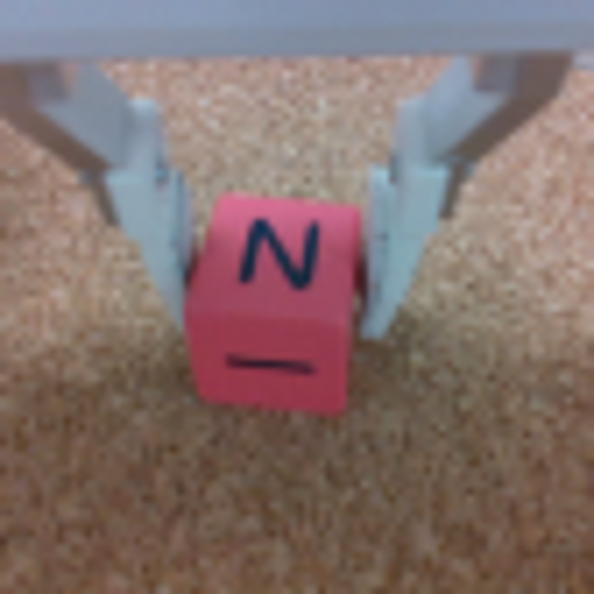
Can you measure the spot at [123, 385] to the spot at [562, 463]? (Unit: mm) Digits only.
102
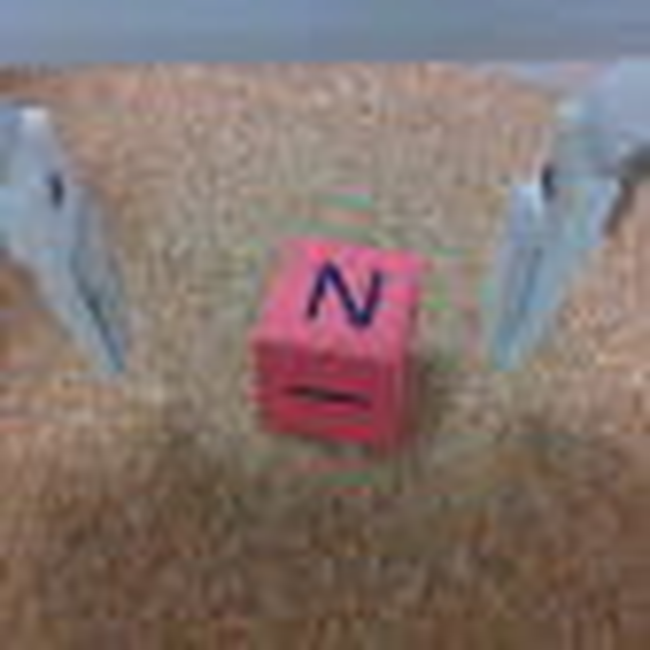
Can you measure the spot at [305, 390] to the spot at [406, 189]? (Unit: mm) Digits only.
100
